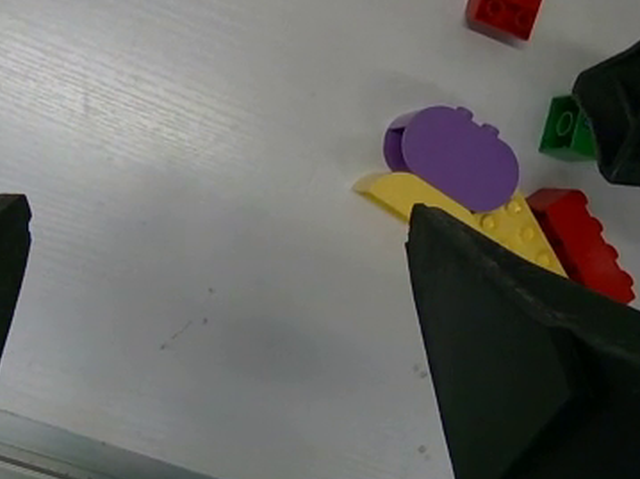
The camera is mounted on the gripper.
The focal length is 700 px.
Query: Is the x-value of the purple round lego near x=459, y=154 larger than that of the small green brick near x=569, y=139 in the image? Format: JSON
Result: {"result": "no"}
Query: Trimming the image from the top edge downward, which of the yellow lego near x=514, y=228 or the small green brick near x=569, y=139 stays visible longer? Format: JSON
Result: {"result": "the yellow lego"}
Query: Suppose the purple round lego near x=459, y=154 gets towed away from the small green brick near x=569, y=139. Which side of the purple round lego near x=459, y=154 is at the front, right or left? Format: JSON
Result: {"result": "left"}
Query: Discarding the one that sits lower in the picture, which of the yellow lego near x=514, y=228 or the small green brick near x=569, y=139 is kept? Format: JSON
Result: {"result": "the small green brick"}
